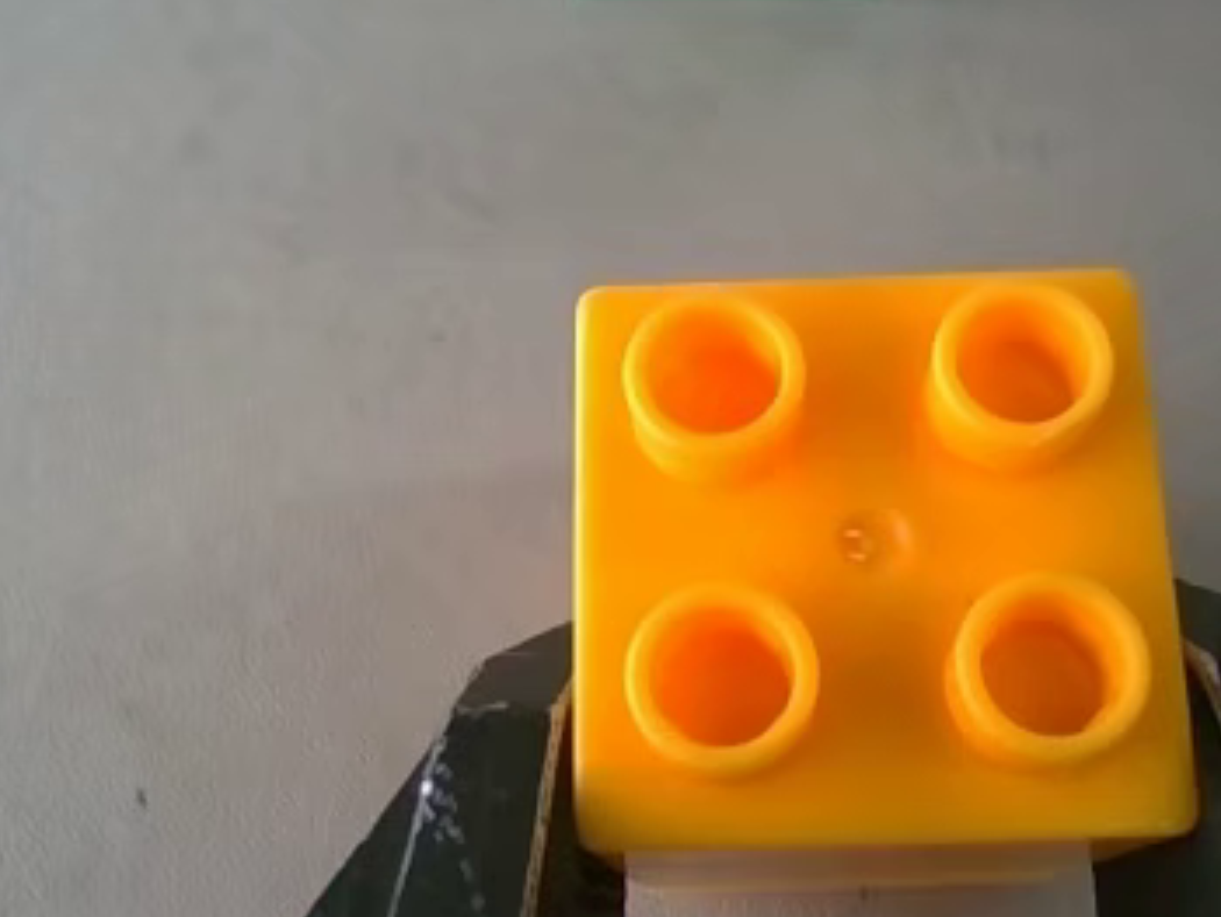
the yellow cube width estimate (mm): 33
